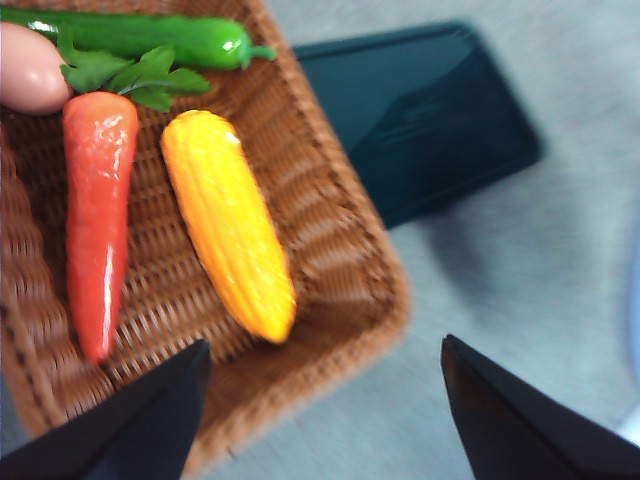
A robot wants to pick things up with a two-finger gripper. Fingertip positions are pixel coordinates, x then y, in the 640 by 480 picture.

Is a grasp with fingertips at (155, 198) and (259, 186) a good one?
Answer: Yes

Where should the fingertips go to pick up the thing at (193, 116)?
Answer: [[172, 250], [272, 220]]

